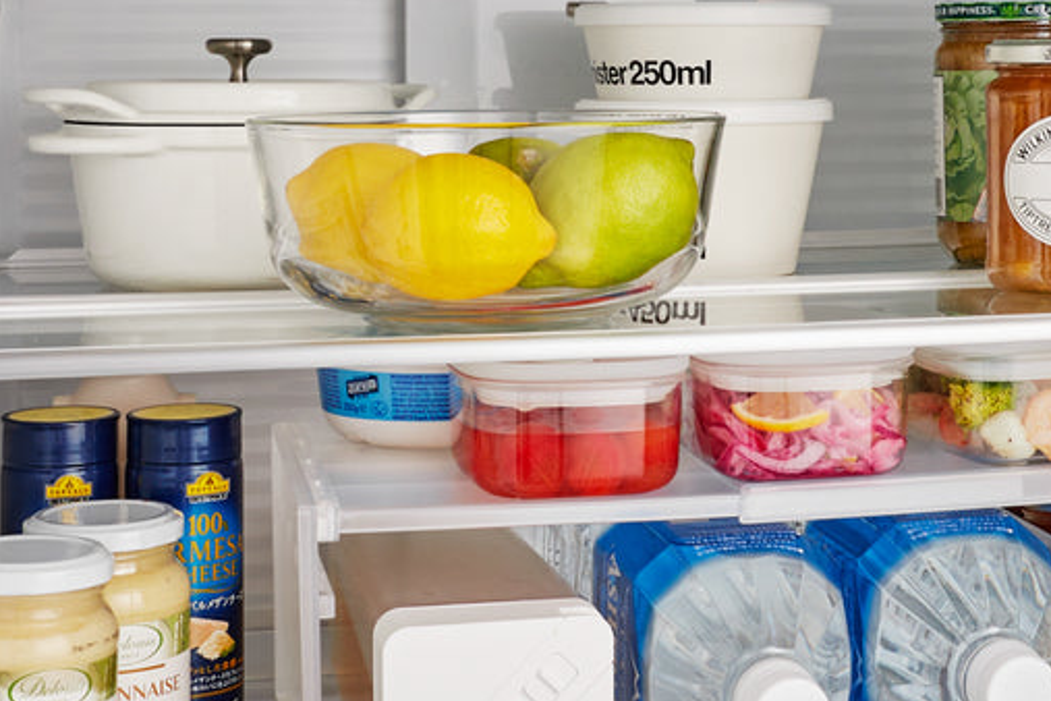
Input: need distance the surface at (181, 291) to the glass bowl near (484, 210)
Tell me briefly.
Output: Approximately 0.17 meters.
Input: what is distance between the surface at (137, 229) and the surface at (761, 467)
Answer in a sentence.
Output: My estimate is 0.26 meters.
Input: Quick one: depth of the glass bowl? Tell me briefly.
Output: About 1.17 meters.
Input: What's the camera's distance to the surface at (137, 229)? Tell me briefly.
Output: Depth: 1.26 meters.
Input: Work out how far the surface at (181, 291) is from the camera's viewpoint. Tell me briefly.
Output: About 1.27 meters from the camera.
